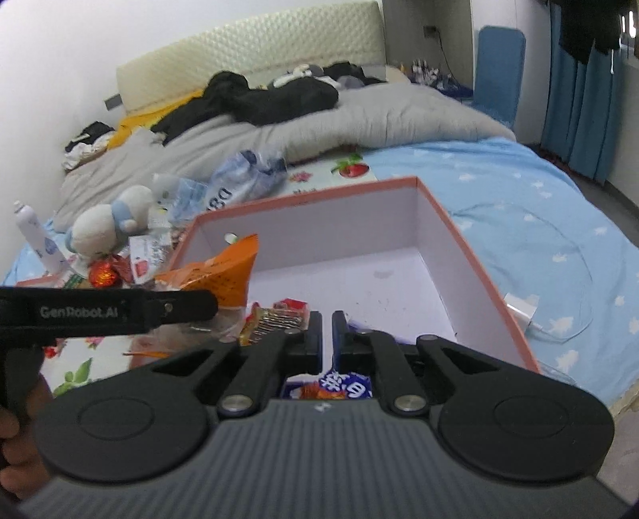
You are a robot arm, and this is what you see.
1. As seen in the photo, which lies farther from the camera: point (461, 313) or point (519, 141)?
point (519, 141)
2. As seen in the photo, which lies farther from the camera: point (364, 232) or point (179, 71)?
point (179, 71)
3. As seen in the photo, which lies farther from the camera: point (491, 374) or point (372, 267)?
point (372, 267)
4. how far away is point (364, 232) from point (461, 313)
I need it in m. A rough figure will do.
0.18
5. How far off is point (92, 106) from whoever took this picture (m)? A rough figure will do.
1.53
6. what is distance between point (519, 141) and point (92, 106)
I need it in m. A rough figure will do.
3.20
